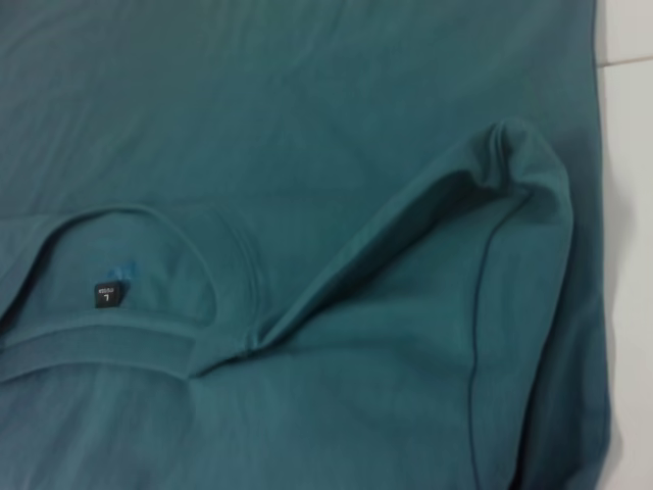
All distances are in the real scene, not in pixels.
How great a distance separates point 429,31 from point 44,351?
0.286 meters

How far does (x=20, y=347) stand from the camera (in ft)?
1.189

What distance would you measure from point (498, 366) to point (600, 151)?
11.0 centimetres

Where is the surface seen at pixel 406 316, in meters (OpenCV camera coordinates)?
(0.033, 0.031, 0.275)

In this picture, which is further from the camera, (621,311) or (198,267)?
(198,267)

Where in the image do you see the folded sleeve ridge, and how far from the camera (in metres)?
(510, 154), 0.272 metres

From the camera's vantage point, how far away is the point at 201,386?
0.300 m

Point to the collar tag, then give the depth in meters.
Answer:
[107,294], 0.355 meters

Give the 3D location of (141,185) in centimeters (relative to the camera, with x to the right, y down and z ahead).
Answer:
(-12.1, -3.9, 39.2)

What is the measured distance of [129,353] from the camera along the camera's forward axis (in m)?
0.328

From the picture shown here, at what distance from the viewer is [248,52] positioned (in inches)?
16.40

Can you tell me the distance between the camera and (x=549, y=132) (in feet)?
0.964

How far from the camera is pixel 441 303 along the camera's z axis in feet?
0.889

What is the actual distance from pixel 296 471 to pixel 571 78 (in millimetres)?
224

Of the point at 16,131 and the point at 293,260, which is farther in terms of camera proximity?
the point at 16,131

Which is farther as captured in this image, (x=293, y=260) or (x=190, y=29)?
(x=190, y=29)

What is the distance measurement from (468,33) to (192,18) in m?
0.221

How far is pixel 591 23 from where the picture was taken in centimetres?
31.6

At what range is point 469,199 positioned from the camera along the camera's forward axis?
0.929 ft
